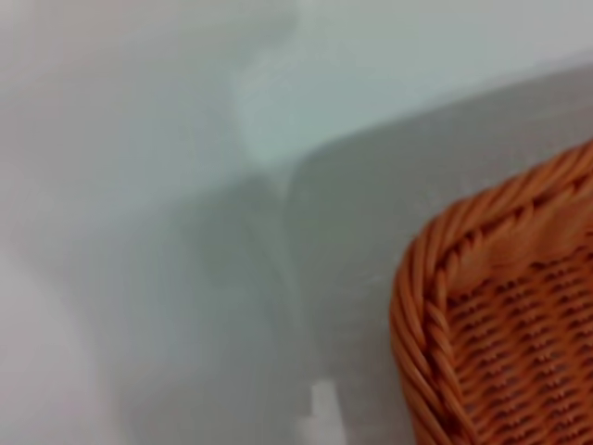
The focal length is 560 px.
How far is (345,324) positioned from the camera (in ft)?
0.953

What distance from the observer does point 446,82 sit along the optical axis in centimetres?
29.9

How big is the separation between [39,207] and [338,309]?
15.7 centimetres

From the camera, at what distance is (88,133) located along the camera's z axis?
28.3 cm

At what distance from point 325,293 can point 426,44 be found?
0.141 meters

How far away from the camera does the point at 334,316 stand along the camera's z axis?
29.0cm

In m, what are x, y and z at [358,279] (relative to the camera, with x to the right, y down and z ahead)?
(0.035, 0.028, 0.292)

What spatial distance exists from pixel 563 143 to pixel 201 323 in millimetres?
214

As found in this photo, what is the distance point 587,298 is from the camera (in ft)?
0.935

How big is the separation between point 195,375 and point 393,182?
0.141 meters

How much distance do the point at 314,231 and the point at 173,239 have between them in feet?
0.235

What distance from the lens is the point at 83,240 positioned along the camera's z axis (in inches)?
11.05

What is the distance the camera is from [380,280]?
29.3 cm

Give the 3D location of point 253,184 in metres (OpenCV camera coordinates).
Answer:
(-0.019, -0.020, 0.288)

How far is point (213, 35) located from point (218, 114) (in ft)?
0.130

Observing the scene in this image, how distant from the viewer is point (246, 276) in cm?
28.7

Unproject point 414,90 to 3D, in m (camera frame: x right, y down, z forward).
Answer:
(0.065, -0.070, 0.297)

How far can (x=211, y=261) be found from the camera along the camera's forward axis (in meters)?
0.285
